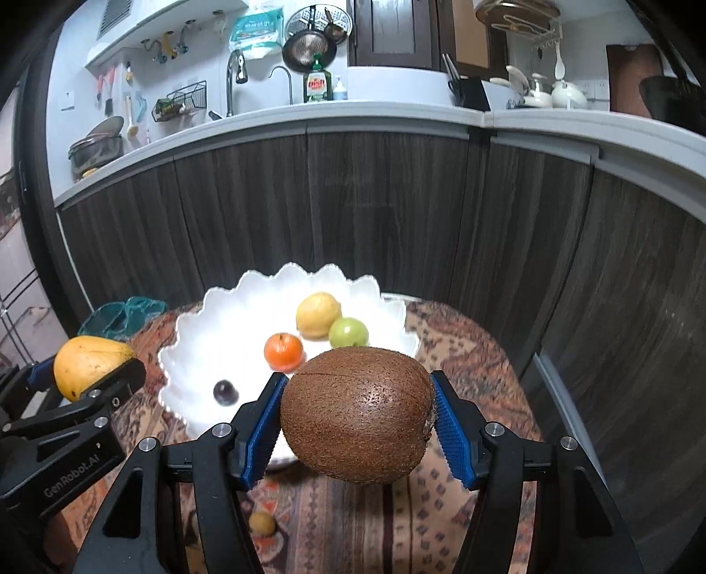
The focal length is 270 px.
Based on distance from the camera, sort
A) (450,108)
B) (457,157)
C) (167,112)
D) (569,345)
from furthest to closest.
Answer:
(167,112)
(457,157)
(450,108)
(569,345)

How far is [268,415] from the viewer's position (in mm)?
86

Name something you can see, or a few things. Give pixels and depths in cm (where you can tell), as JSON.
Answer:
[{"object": "dark grape", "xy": [225, 392], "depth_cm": 25.6}, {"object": "orange tangerine", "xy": [283, 351], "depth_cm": 29.3}, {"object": "mango", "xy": [91, 364]}, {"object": "yellow lemon", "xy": [318, 315], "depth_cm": 32.7}, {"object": "green apple", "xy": [349, 332], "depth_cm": 30.3}, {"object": "bowl", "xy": [199, 327], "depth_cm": 30.7}]

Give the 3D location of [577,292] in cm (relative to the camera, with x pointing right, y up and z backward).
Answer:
(31.7, 1.7, -29.7)

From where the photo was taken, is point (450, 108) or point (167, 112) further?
point (167, 112)

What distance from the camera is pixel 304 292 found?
1.258 feet

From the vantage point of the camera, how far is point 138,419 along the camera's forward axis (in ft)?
0.755

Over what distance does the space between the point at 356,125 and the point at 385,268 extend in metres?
0.394

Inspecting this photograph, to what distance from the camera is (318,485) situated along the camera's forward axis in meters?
0.203

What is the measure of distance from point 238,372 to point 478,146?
69.7 cm

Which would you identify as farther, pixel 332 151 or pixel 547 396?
pixel 332 151

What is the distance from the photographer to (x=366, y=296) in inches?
13.78

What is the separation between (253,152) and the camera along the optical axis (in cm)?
57.3

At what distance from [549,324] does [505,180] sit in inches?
12.33

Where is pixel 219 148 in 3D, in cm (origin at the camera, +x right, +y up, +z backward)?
(-35.9, 40.4, -55.8)

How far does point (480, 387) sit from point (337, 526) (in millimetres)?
216

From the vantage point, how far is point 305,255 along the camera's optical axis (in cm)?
74.3

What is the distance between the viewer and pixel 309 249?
0.731 m
